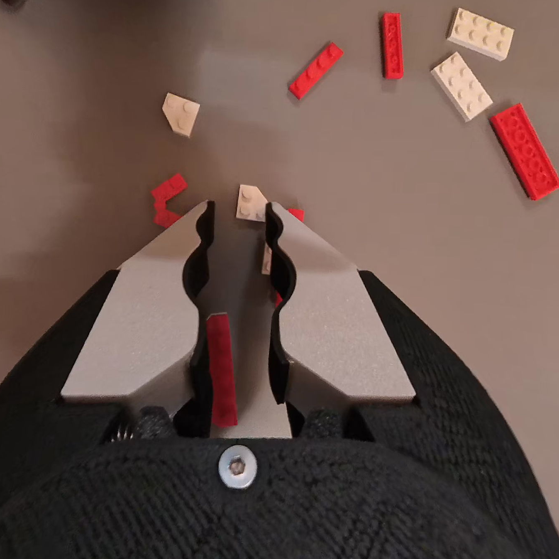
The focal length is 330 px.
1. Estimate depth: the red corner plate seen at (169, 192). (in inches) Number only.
6
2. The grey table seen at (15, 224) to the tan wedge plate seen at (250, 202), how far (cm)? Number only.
11
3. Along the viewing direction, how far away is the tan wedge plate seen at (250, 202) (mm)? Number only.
155
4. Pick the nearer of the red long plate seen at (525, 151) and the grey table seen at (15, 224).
grey table
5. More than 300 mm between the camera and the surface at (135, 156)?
no
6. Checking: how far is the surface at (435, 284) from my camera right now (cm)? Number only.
18
